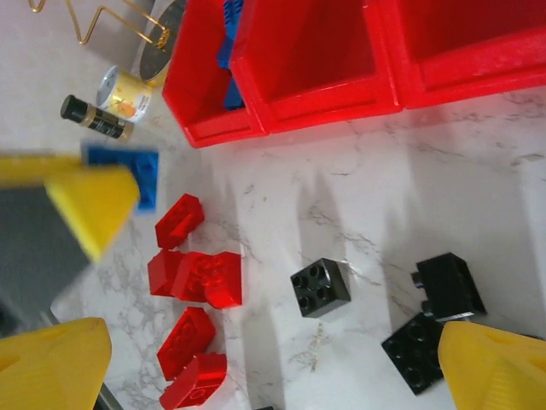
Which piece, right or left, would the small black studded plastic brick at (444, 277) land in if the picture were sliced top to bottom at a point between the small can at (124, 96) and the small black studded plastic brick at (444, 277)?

Right.

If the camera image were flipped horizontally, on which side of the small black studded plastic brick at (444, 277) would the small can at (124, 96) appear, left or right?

Right.

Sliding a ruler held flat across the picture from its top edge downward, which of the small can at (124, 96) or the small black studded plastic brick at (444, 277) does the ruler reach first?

The small can.

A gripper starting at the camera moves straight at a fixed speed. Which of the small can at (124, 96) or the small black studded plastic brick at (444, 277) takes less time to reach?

The small black studded plastic brick.

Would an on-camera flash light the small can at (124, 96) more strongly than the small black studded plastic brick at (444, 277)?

No.

